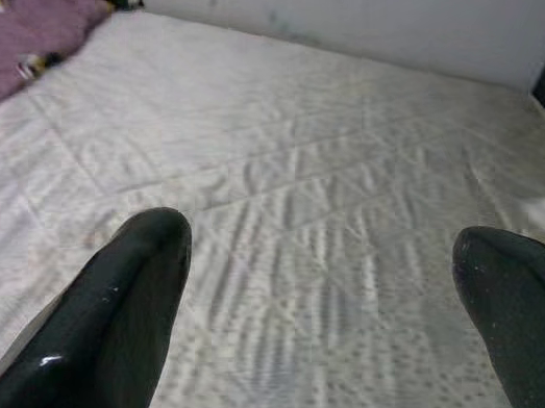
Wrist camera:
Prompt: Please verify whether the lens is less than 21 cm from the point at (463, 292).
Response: yes

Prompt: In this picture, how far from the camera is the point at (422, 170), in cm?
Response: 83.4 cm

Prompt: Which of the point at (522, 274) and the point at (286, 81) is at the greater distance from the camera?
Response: the point at (286, 81)

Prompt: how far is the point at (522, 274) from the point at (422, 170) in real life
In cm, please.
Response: 80.8 cm

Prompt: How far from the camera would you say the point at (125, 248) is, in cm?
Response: 8.0 cm

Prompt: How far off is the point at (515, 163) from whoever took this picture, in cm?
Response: 91.2 cm

